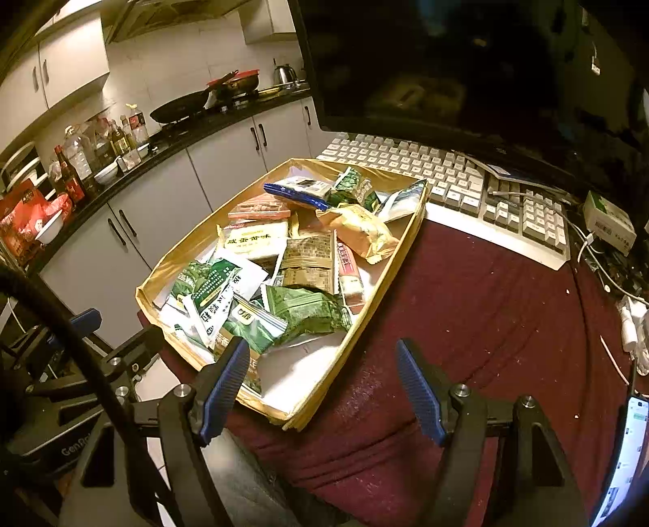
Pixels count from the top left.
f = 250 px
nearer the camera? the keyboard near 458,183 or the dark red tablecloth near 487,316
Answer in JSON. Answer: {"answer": "dark red tablecloth"}
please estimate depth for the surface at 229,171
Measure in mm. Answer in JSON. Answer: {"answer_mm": 1007}
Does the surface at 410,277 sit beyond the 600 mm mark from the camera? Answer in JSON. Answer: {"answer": false}
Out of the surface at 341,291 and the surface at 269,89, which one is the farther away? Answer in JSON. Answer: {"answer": "surface at 269,89"}
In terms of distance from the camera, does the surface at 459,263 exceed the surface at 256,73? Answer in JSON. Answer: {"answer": false}
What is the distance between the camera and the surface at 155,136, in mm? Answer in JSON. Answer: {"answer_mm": 893}
